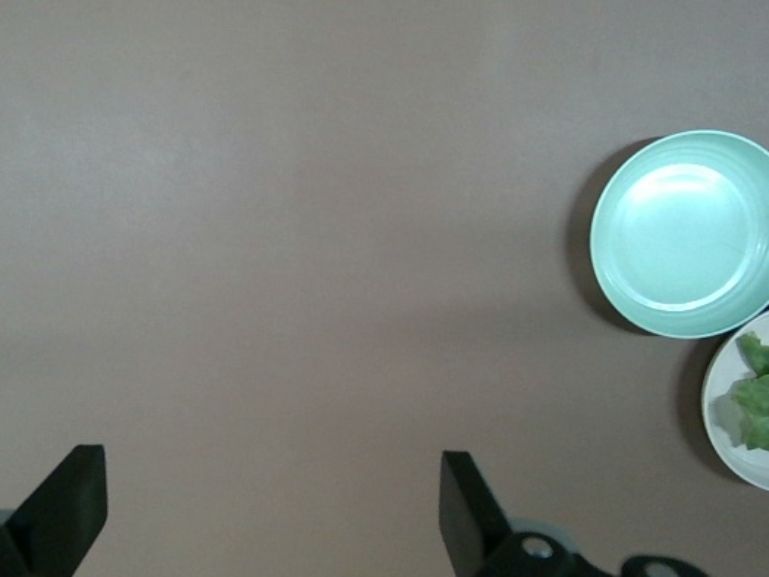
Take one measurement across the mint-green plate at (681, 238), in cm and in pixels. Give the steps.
True span ≈ 19.7 cm
Opposite edges: (682, 132), (682, 336)
Apparent span = 336 - 132 = 204 px
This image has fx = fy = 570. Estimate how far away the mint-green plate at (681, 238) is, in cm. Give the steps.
Depth = focal length · true span / apparent span = 570 · 19.7 / 204 = 55.0 cm
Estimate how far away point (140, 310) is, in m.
0.579
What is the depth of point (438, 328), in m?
0.577
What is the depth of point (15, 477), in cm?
60.3
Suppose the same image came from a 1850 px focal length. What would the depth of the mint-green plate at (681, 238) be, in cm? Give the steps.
Depth = focal length · true span / apparent span = 1850 · 19.7 / 204 = 178.7 cm
